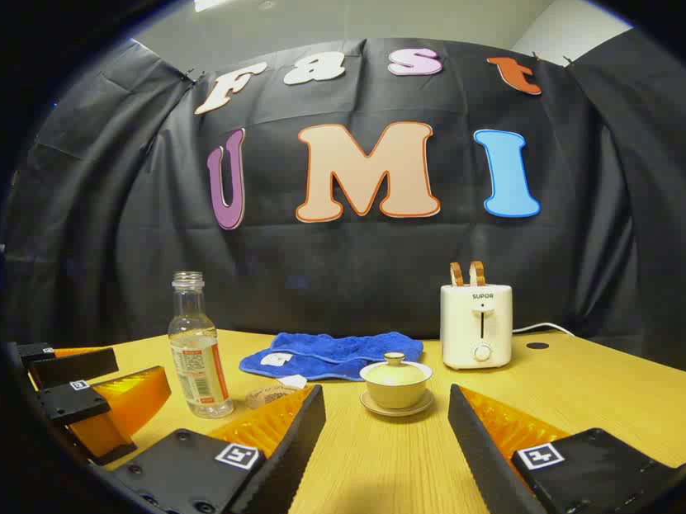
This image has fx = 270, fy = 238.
Question: How far away does the teacup at (x=396, y=382) sit from the point where this was shot?
[a] 62 centimeters
[b] 18 centimeters
[c] 41 centimeters
[d] 27 centimeters
Answer: d

Question: Find the depth of the bottle at (x=197, y=356).
[a] 18 centimeters
[b] 26 centimeters
[c] 12 centimeters
Answer: b

Question: Report the depth value at the spot at pixel (x=260, y=415).
[a] 10 centimeters
[b] 20 centimeters
Answer: a

Question: is the spot at pixel (x=447, y=121) behind the spot at pixel (x=286, y=385) depth-wise
[a] No
[b] Yes
Answer: b

Question: Depth to the spot at pixel (x=363, y=181), please.
[a] 121 centimeters
[b] 68 centimeters
[c] 214 centimeters
[d] 39 centimeters
Answer: b

Question: Distance of the teacup at (x=396, y=382) relative to the spot at pixel (x=286, y=385)?
[a] 37 centimeters
[b] 7 centimeters
[c] 12 centimeters
[d] 21 centimeters
Answer: d

Question: Tell me how far into the scene the spot at pixel (x=358, y=289) sits, measured from the camera.
[a] 46 centimeters
[b] 69 centimeters
Answer: b

